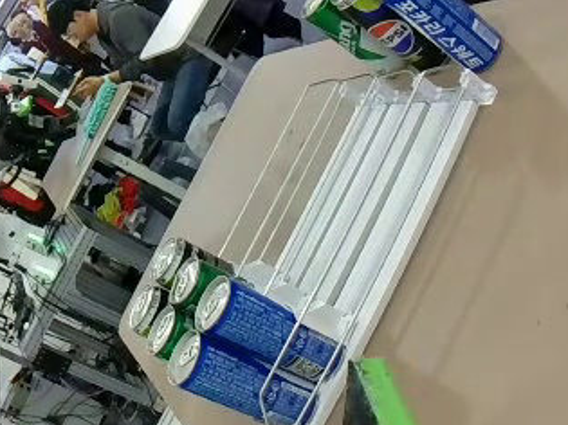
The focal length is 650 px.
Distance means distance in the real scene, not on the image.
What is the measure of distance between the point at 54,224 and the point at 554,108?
2607mm

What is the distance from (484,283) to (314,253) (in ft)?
0.838

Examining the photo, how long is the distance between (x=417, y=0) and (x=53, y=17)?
2799mm

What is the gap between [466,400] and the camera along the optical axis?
0.463m

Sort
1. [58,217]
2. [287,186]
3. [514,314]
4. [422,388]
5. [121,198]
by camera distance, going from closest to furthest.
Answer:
[514,314], [422,388], [287,186], [58,217], [121,198]

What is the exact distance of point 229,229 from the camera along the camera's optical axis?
96.4 centimetres

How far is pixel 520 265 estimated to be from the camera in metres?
0.482

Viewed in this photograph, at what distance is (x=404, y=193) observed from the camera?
0.644 meters

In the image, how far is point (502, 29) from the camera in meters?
0.636

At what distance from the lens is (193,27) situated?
6.802ft

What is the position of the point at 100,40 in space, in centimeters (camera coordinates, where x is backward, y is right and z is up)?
(-299.7, -86.9, 83.4)

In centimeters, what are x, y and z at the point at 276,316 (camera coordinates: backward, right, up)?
(-55.5, -0.5, -8.8)

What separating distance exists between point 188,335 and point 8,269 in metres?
2.494

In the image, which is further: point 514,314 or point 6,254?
point 6,254

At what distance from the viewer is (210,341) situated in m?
0.545

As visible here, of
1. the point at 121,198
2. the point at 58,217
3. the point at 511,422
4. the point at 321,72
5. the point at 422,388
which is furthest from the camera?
the point at 121,198

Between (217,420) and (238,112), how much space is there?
62.2 centimetres

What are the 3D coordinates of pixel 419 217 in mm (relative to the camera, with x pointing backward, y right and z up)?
(-602, 126, -4)

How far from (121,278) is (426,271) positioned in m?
2.589

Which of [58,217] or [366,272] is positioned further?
[58,217]

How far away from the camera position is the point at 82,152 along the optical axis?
2622 millimetres

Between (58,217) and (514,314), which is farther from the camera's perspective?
(58,217)

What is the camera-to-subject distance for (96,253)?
293.0 cm
